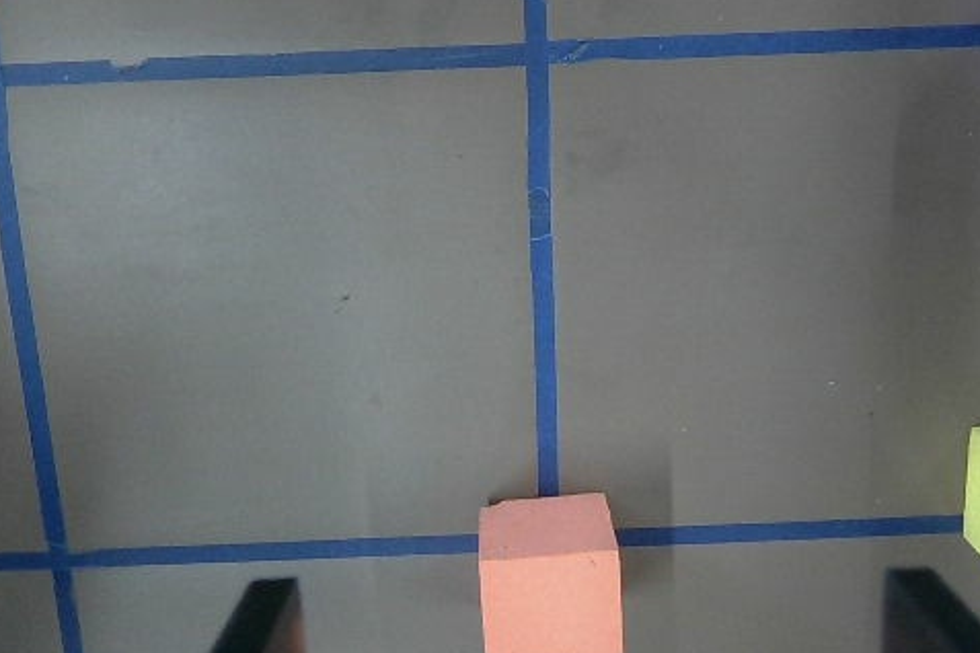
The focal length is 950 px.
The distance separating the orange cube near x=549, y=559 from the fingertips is 0.27 metres.
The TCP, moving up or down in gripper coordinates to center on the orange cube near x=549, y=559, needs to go 0.10 metres down.
